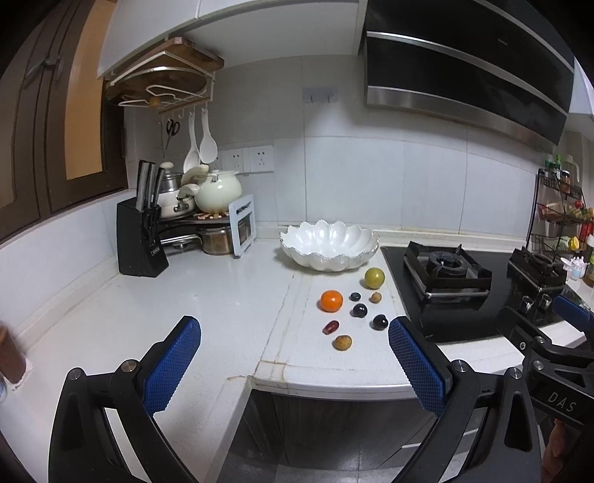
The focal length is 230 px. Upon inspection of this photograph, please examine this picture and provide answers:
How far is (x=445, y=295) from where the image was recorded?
43.4 cm

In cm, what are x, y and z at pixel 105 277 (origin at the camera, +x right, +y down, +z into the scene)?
(-59.9, 8.2, 54.0)

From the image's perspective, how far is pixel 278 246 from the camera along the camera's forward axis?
0.758 meters

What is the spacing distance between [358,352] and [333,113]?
67.8 centimetres

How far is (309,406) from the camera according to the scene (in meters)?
0.313

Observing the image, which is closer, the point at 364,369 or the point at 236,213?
the point at 364,369

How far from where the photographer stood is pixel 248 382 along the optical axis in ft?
0.967

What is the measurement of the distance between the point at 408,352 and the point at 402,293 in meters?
0.431

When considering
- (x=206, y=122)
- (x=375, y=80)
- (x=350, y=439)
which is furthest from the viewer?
(x=206, y=122)

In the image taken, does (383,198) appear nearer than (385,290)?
No

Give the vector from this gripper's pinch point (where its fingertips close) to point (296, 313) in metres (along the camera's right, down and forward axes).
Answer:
(0.004, 0.085, 0.308)

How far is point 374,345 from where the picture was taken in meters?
0.345

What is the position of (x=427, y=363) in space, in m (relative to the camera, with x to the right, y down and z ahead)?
(0.051, 0.043, 0.069)

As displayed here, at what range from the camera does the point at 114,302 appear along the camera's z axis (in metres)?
0.446

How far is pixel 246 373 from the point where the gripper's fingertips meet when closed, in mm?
237

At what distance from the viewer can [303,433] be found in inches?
14.70

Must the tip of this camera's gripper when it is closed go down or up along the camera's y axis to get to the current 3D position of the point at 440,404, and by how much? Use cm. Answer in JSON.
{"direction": "down", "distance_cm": 1.8}

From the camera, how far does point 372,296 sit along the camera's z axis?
0.453 meters

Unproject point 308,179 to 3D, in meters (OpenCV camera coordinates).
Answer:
(0.049, -0.243, 0.739)

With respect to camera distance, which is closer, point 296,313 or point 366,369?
point 366,369

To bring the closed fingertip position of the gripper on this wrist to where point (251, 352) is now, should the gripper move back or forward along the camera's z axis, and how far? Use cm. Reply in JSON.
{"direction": "forward", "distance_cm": 21.2}

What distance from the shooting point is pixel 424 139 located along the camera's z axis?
0.603m

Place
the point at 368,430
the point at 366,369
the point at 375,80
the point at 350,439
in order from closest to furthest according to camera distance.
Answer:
the point at 366,369, the point at 368,430, the point at 350,439, the point at 375,80

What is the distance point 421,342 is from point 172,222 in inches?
29.30

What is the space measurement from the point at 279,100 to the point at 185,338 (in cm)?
77.4

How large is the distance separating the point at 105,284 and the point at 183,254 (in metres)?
0.302

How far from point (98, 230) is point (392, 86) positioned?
977 millimetres
